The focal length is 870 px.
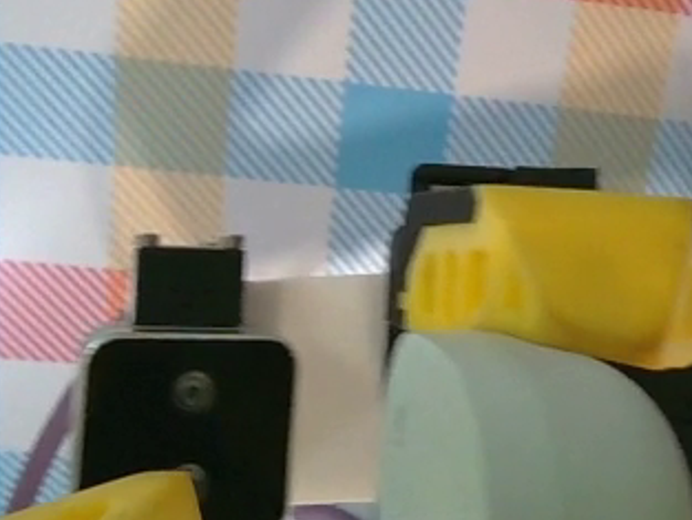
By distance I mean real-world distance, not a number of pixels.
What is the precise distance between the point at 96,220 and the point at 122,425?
1.891 ft

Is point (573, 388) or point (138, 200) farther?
point (138, 200)

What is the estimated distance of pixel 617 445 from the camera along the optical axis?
0.087 metres

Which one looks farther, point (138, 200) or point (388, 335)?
point (138, 200)

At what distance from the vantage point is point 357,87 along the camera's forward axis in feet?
2.253

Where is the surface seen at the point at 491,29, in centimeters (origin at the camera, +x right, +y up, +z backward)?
(11.5, 18.2, -66.9)

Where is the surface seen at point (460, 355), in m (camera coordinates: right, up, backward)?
(0.014, -0.011, -0.105)

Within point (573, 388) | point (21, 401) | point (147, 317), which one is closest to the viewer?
point (573, 388)

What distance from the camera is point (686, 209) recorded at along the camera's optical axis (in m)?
0.124

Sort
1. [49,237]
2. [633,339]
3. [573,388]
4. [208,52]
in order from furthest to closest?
[49,237] > [208,52] > [633,339] > [573,388]

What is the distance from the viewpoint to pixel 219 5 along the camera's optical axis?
2.187 feet

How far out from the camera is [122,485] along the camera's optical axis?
0.300 feet

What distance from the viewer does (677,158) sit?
27.69 inches

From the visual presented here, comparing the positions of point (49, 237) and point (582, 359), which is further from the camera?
point (49, 237)

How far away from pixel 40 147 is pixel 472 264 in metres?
0.635

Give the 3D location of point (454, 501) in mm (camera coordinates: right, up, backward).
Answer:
(12, -26, -96)

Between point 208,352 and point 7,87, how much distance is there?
581 mm

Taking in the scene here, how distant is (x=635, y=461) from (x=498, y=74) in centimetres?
62.6

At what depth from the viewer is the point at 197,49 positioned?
0.679 m

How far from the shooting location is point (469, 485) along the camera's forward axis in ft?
0.299

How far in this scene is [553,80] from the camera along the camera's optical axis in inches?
26.88

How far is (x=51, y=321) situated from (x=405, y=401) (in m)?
0.683

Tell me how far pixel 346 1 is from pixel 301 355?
1.685 ft
